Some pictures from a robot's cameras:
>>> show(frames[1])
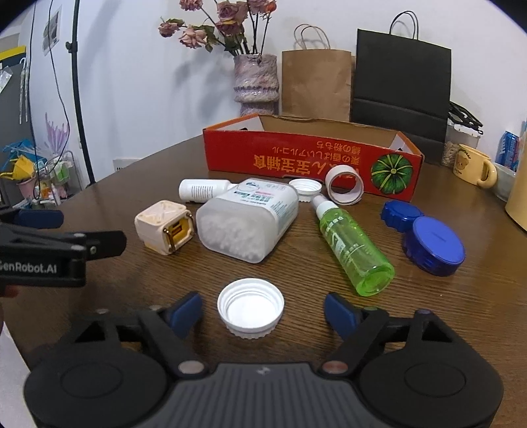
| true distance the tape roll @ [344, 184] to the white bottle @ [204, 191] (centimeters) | 18 |
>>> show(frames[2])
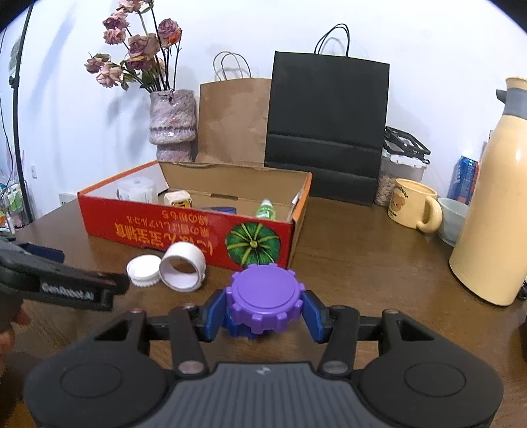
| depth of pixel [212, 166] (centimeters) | 47 |
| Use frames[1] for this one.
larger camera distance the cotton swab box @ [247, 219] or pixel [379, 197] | pixel [379, 197] |
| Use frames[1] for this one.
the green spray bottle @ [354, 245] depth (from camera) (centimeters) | 18 |
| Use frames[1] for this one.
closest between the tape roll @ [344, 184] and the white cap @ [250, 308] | white cap |
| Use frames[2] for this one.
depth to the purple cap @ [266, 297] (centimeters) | 14 |
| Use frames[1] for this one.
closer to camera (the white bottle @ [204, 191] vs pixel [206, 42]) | white bottle @ [204, 191] |
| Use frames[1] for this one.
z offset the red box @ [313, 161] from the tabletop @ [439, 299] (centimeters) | 16 |
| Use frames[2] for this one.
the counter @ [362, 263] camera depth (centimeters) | 31 |
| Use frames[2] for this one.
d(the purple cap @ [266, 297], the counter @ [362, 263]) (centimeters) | 21 |
